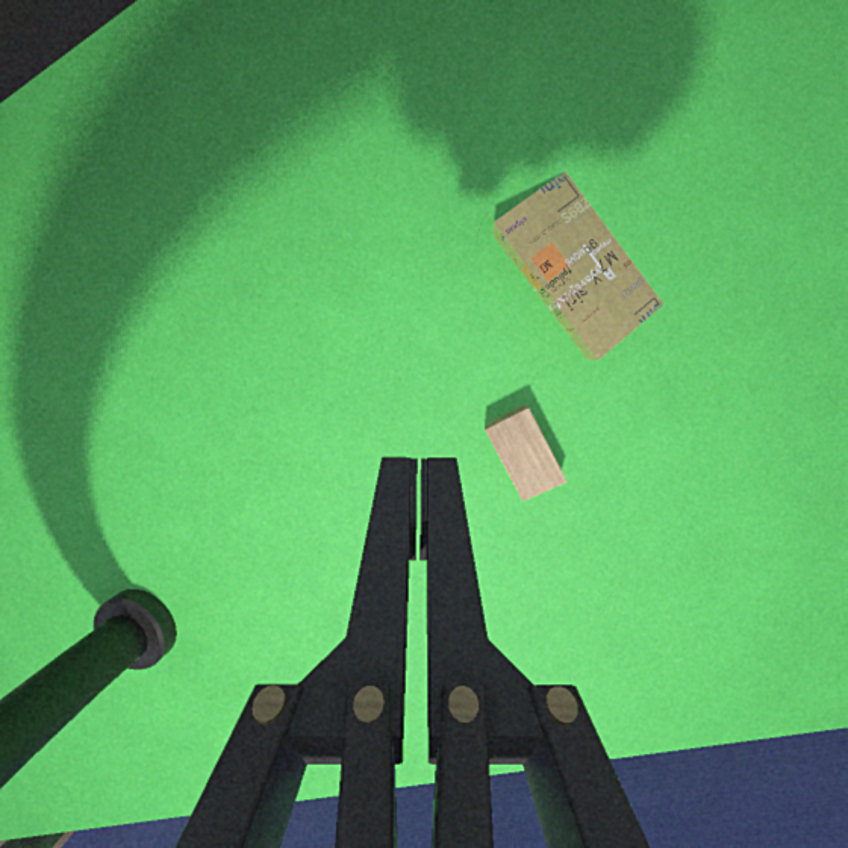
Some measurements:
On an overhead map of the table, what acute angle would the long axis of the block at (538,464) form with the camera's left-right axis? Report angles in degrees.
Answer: 61
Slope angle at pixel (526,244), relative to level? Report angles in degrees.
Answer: 22
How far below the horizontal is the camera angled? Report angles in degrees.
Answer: 76
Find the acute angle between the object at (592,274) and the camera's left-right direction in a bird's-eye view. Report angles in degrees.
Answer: 51
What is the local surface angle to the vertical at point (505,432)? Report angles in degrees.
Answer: 90
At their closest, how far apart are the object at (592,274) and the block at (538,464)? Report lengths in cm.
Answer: 6
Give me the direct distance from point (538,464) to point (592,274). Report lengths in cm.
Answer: 15
